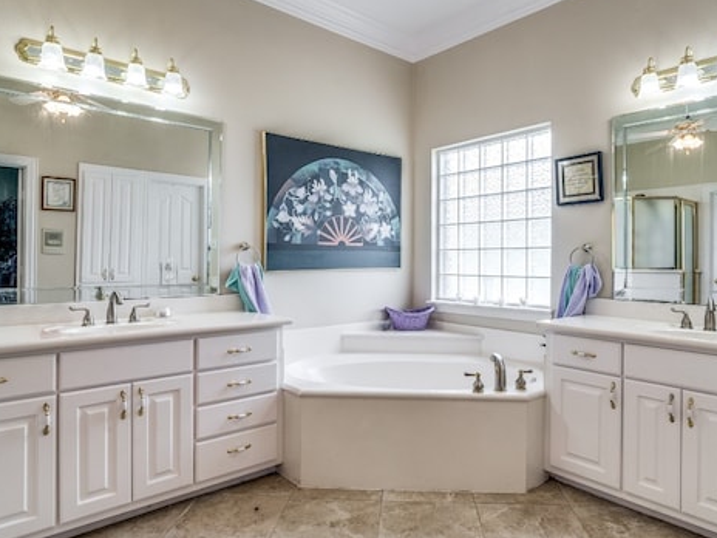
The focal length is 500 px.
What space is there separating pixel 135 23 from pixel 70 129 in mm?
701

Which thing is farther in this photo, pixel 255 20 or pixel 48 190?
pixel 255 20

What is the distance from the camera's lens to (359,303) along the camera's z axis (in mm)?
3719

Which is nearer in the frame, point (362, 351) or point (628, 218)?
point (628, 218)

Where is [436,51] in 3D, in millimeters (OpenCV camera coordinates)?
(610, -1684, 3815)

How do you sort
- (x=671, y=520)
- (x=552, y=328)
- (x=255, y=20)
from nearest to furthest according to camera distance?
(x=671, y=520) → (x=552, y=328) → (x=255, y=20)

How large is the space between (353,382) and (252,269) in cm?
98

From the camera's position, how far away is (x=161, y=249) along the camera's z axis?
285 centimetres

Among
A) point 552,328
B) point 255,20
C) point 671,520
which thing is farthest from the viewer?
point 255,20

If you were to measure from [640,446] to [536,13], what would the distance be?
265cm

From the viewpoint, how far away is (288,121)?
11.0 feet

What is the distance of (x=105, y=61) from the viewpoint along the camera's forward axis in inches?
104

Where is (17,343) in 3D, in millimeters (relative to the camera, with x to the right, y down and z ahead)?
(-1284, 282, 1976)

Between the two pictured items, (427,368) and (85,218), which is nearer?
(85,218)

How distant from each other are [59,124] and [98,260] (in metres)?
0.69

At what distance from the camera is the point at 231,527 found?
2.24m

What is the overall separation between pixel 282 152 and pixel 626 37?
216 centimetres

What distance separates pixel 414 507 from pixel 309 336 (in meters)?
1.40

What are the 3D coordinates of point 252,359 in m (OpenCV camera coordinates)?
(-0.54, 0.47, 2.63)

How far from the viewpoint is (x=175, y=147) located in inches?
114

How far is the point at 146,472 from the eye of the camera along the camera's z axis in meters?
2.30

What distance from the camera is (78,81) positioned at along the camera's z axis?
2.59m

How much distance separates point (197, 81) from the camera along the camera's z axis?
2.97 m
